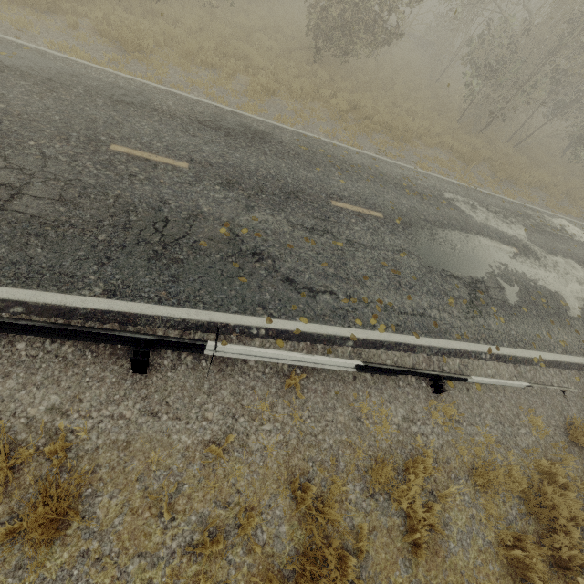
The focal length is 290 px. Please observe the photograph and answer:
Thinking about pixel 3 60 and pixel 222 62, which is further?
pixel 222 62

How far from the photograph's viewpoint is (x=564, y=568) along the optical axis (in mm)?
4254

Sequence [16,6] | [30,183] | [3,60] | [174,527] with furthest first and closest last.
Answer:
1. [16,6]
2. [3,60]
3. [30,183]
4. [174,527]

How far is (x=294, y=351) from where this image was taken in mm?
4910

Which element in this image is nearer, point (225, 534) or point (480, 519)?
point (225, 534)

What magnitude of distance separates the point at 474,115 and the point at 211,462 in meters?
22.3

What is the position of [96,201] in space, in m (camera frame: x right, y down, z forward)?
(-3.41, -1.58, 5.09)

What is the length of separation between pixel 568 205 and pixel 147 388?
19.9 meters

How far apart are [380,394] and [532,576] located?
287cm

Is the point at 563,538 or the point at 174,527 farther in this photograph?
the point at 563,538

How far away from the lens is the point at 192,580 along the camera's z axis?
3.04 metres

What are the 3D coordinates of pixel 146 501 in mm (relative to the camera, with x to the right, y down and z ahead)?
(-1630, 2345, 3270)

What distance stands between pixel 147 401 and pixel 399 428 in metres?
3.85

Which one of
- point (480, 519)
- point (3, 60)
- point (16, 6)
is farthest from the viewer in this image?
point (16, 6)

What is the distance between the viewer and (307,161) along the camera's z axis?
830cm

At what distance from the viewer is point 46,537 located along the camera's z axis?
267 centimetres

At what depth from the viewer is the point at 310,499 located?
3.48m

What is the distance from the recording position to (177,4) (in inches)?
495

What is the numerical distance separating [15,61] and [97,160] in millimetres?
3866

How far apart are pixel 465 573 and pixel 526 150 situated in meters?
22.0

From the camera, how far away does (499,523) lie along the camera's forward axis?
4.37 metres

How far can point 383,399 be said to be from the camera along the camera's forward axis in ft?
16.0

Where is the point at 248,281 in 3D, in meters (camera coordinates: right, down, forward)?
(-0.78, -0.19, 5.23)
